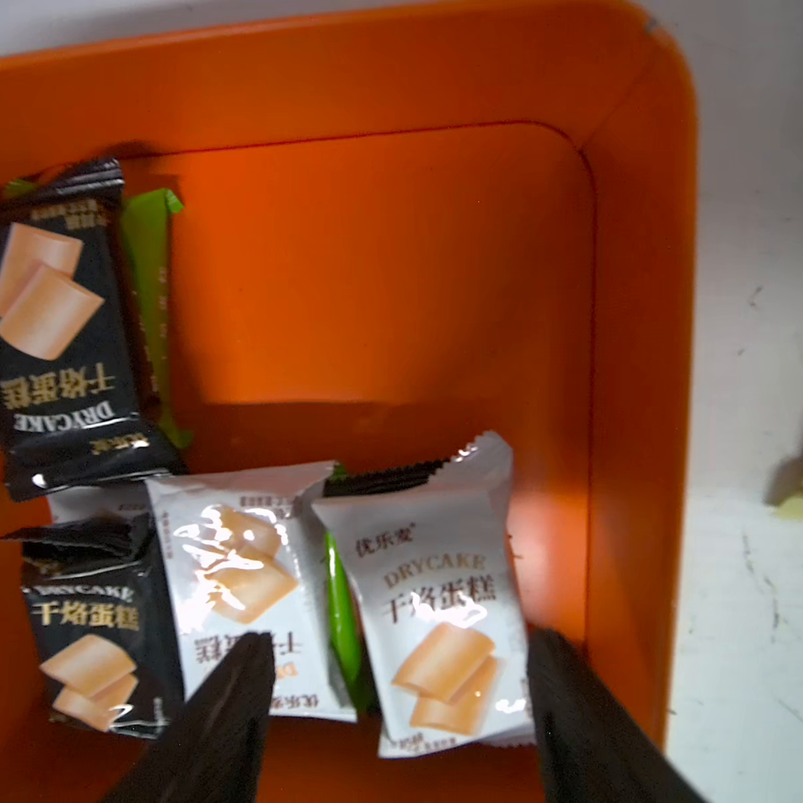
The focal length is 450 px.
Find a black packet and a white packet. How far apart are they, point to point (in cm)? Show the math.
Black packet: pixel (31, 249), depth ~ 11.5 cm
White packet: pixel (241, 530), depth ~ 12.0 cm
Offset in the image plane ~ 8.6 cm
Depth offset = 12.0 - 11.5 = 0.5 cm
Total distance = sqrt(offset in the image plane**2 + depth offset**2) = sqrt(8.6**2 + 0.5**2) = 8.6 cm
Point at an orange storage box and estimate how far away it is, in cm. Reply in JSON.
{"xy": [427, 171], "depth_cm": 13.2}
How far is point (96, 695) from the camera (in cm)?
13.6
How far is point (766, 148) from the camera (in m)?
0.125
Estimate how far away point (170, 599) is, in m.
0.129
